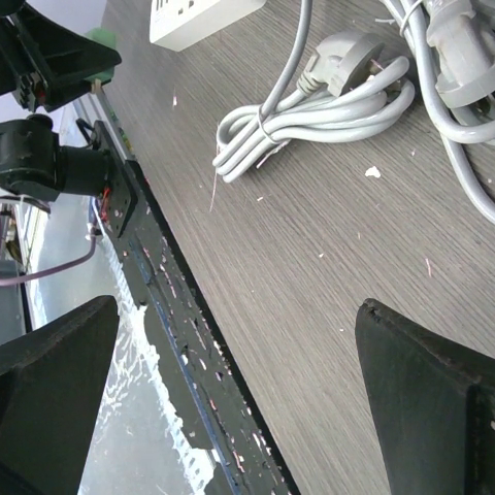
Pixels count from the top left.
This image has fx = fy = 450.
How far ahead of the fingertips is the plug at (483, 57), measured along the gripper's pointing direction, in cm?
Approx. 8.0 centimeters.
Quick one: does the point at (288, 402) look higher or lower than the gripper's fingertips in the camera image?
The point at (288, 402) is lower in the camera image.
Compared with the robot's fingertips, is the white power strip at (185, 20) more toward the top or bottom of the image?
The white power strip at (185, 20) is closer to the top edge than the robot's fingertips.
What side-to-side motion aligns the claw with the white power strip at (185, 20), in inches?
Should be 1.8 inches left.
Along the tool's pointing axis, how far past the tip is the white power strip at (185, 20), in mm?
About 325 millimeters along the axis.
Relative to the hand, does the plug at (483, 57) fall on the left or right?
Right!
